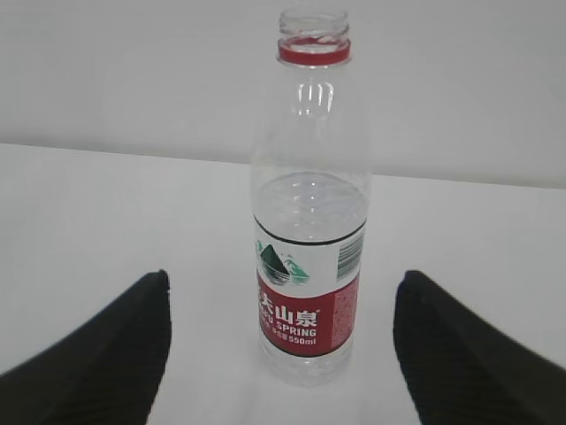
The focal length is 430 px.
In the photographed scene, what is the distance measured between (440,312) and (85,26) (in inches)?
19.50

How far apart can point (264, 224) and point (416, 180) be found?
12.38 inches

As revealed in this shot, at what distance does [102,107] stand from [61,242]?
19.2cm

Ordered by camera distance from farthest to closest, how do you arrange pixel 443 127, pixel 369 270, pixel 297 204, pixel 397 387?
pixel 443 127 > pixel 369 270 > pixel 397 387 > pixel 297 204

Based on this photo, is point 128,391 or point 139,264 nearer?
point 128,391

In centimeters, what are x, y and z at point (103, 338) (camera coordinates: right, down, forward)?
(-3.4, 2.7, 8.1)

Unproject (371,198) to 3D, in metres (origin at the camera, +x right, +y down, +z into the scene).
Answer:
(0.092, 0.003, 0.461)

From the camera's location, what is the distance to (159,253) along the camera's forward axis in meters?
0.393

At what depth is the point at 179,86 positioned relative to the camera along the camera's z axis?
49.3cm

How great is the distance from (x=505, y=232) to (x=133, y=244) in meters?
0.348

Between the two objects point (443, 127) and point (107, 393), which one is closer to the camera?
point (107, 393)

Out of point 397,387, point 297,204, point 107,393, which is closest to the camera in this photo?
point 107,393

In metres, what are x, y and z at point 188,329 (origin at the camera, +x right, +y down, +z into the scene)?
(-0.071, 0.099, 0.323)

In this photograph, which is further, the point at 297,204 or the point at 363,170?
the point at 363,170

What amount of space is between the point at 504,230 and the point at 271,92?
0.274m

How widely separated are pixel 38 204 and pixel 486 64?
0.475 meters

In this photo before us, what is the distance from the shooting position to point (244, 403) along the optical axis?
0.903 ft

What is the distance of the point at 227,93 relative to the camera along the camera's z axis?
0.488 meters

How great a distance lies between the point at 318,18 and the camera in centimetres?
17.5

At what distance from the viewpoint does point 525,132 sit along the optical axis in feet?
1.510

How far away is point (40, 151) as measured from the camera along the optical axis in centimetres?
54.9

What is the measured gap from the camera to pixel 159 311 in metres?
0.107

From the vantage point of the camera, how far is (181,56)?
0.471 meters
